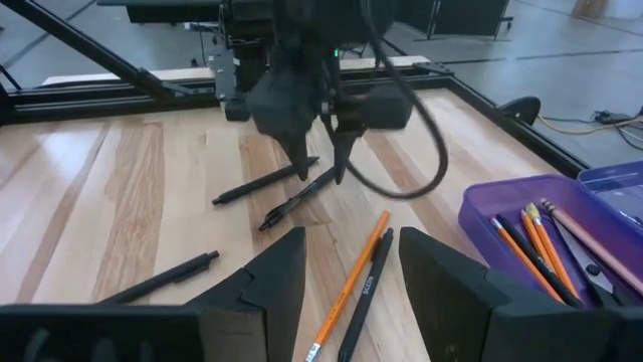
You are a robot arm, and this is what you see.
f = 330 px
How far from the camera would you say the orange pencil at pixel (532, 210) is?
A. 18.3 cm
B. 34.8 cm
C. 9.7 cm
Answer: B.
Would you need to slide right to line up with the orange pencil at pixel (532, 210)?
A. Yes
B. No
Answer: A.
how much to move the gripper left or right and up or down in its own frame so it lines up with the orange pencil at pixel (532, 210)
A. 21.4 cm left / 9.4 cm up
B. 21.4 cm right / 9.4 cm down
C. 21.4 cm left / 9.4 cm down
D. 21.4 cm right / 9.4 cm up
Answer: B.
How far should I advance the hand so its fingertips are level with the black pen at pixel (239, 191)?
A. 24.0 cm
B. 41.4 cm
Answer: A.
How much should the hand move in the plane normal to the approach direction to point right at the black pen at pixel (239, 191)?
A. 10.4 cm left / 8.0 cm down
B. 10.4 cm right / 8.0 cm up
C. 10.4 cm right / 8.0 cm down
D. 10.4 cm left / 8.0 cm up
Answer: A.
